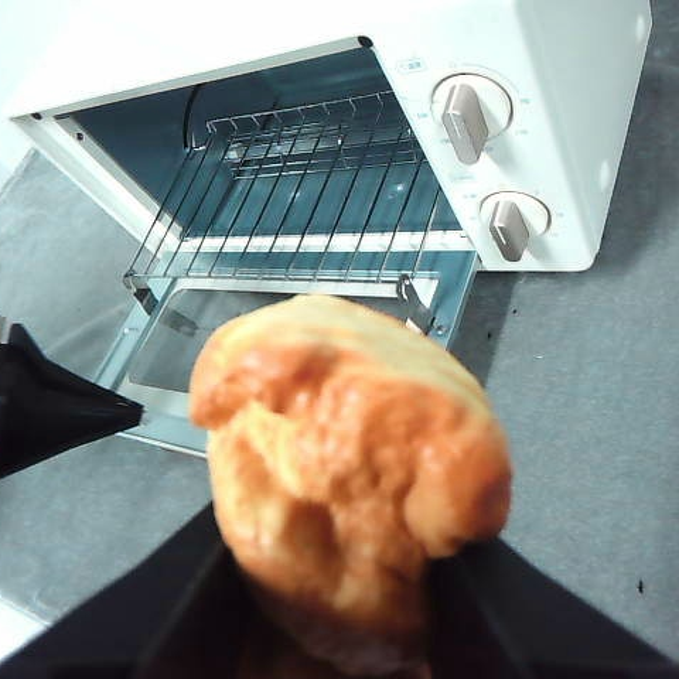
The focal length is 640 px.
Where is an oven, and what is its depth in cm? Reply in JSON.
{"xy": [543, 57], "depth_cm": 26.5}
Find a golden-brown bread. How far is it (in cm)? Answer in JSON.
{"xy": [347, 451], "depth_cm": 7.9}
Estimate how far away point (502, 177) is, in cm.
31.9
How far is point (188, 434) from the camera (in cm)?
47.9
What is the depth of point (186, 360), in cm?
53.5
